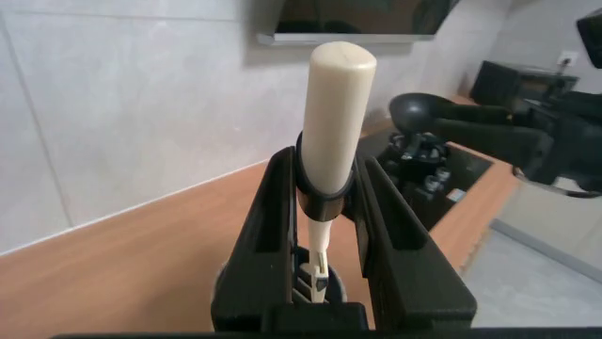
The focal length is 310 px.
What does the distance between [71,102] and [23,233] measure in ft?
0.904

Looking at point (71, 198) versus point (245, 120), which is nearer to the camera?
point (71, 198)

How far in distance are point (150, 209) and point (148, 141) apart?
157mm

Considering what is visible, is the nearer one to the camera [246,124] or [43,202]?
[43,202]

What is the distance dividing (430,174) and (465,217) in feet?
0.647

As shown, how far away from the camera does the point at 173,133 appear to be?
726 millimetres

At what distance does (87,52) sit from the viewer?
52.4cm

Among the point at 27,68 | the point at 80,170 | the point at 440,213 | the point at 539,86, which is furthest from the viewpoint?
the point at 539,86

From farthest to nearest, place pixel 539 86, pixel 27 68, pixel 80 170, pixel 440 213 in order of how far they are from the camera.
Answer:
pixel 539 86, pixel 440 213, pixel 80 170, pixel 27 68

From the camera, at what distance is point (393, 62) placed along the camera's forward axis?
3.764 ft

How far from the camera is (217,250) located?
0.636 metres

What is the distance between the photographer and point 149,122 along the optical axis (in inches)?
26.40

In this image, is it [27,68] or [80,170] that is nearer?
[27,68]

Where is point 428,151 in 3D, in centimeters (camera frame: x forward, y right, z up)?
(105.2, 44.7, 7.6)

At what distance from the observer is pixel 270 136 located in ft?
3.236

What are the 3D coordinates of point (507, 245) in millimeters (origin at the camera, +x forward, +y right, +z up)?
(2067, 1428, -493)

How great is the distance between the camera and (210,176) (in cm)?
86.8

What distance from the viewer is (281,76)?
2.928ft

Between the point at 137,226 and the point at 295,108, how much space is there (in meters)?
0.579

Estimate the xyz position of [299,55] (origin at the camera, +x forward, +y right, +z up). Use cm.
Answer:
(87.6, 0.2, 33.9)

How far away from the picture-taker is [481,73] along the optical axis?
176.2 centimetres

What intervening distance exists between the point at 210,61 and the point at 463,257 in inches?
28.91

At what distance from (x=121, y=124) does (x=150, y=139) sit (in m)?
0.075
